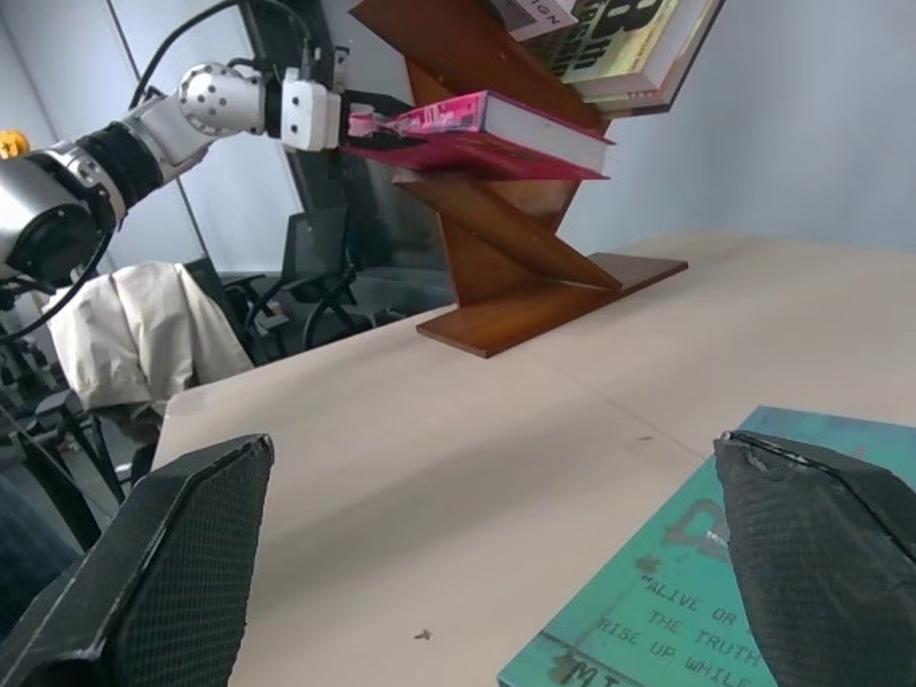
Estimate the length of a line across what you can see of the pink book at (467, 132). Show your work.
Real span ≈ 20.0 cm
Opposite edges: (380, 123), (607, 148)
Span in pixels = √((607 − 380)² + (148 − 123)²) = 228 px
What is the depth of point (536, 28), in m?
0.512
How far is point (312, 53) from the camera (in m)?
0.481
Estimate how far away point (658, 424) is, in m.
0.437
